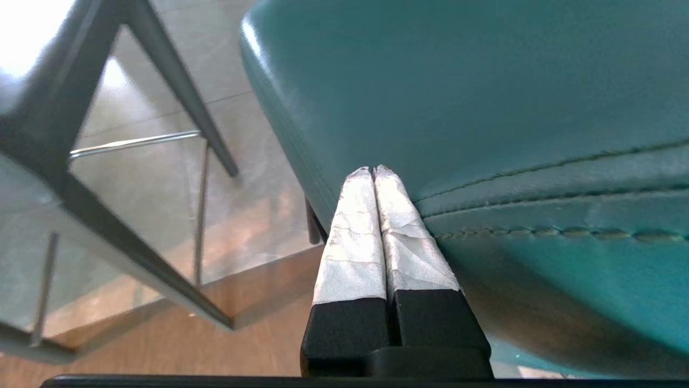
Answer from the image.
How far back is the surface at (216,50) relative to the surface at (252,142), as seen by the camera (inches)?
~8.7 in.

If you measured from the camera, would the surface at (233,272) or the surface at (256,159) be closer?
The surface at (233,272).

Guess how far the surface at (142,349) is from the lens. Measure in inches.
~29.0 in.

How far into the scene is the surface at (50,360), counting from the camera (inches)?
~28.4 in.

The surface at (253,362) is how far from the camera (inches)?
~28.7 in.

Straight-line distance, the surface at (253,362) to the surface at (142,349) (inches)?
~9.5 in.

